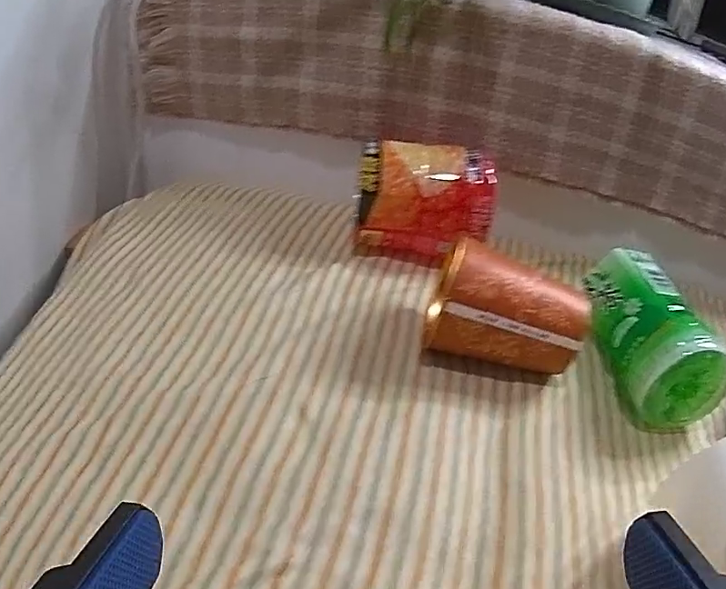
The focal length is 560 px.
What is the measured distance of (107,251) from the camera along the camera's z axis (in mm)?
390

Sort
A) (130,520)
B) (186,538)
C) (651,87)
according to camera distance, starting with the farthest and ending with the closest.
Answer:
(651,87) > (186,538) > (130,520)

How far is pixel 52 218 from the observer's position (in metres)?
0.406

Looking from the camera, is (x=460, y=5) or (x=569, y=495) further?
(x=460, y=5)

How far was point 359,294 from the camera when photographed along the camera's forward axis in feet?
1.238

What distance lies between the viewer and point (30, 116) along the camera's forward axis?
0.348 m

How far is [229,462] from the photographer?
0.844 feet

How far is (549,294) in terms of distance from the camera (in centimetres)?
30.7

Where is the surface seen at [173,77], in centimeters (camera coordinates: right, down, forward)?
(-16.3, -19.0, 43.7)

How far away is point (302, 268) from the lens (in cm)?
39.6

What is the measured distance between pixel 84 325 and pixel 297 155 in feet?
0.748

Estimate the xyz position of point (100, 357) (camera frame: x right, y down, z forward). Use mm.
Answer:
(-155, 34, 302)

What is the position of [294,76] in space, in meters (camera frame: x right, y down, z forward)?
(-0.056, -0.176, 0.423)

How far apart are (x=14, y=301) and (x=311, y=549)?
0.310 metres

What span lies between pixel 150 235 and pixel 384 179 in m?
0.184

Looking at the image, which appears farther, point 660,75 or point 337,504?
point 660,75

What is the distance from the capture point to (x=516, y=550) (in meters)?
0.233

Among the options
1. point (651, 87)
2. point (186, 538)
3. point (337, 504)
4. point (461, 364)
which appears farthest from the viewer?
point (651, 87)

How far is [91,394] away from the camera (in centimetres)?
27.8

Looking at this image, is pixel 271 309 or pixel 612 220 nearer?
pixel 271 309

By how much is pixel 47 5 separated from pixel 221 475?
0.354 metres

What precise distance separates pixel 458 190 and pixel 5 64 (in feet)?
1.096

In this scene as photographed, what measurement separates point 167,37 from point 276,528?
0.395 m
